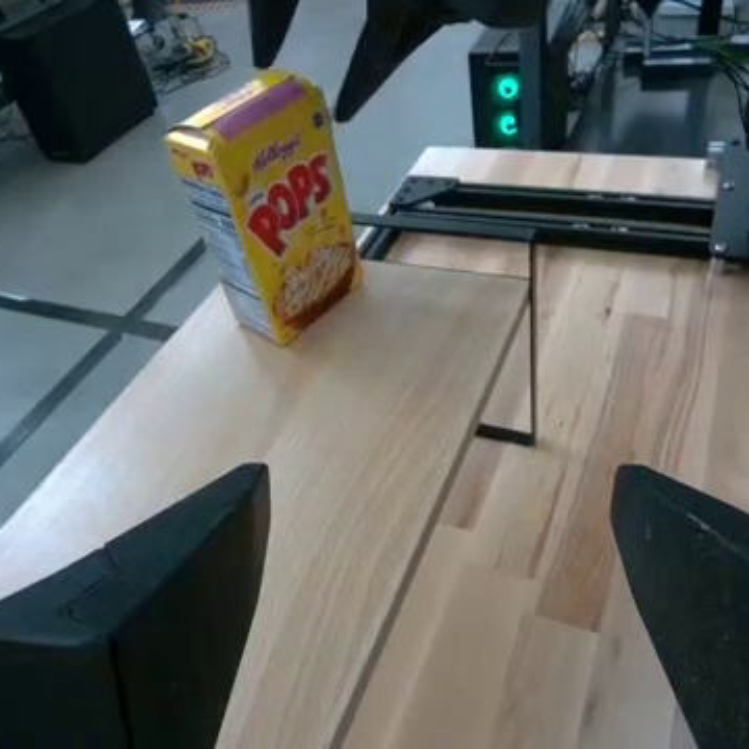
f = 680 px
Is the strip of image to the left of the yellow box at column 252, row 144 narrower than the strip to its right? Yes
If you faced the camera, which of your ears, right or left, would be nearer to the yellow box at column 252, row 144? Right
